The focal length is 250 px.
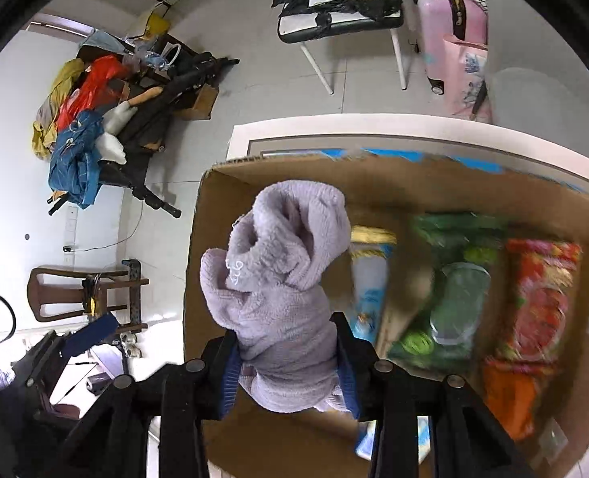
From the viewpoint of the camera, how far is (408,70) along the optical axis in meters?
0.857

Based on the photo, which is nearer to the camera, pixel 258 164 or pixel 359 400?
pixel 359 400

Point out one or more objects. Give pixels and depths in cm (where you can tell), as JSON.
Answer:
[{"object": "fluffy lilac towel", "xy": [280, 279], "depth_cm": 8.9}, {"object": "green packet", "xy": [450, 287], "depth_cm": 14.5}, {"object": "red packet", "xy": [539, 300]}, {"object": "open cardboard box", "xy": [225, 440], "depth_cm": 17.9}]

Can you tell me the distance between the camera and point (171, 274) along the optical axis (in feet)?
4.757

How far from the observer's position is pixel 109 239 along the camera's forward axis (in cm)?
165.6

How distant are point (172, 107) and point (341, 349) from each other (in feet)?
5.886

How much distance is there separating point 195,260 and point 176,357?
164.9 centimetres

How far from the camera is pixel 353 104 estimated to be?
0.977 metres

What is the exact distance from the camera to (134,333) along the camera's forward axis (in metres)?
1.583

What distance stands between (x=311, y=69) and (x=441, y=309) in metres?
1.324

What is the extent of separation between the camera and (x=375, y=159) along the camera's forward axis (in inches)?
4.43

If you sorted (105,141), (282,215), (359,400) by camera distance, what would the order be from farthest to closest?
(105,141)
(282,215)
(359,400)

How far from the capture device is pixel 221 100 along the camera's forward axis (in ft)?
4.428

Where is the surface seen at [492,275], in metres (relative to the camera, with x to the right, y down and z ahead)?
(0.168, 0.028, 0.160)

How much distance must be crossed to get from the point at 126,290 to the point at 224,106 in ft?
5.417

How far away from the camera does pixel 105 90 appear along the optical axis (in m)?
0.957

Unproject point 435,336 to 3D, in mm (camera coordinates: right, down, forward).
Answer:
(103, 69, 149)

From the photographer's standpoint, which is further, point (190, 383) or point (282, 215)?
point (282, 215)
